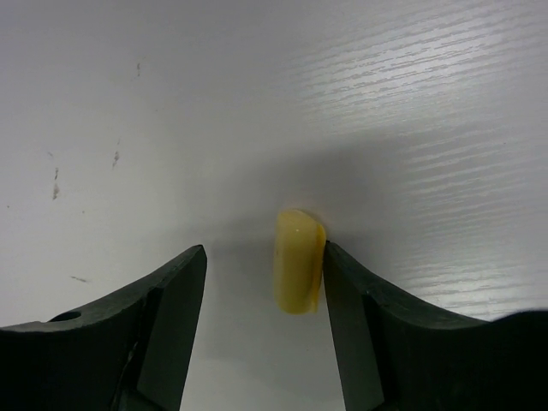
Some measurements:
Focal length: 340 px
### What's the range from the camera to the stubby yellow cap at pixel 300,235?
14.1 centimetres

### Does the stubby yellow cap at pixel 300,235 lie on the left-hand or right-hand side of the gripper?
Right

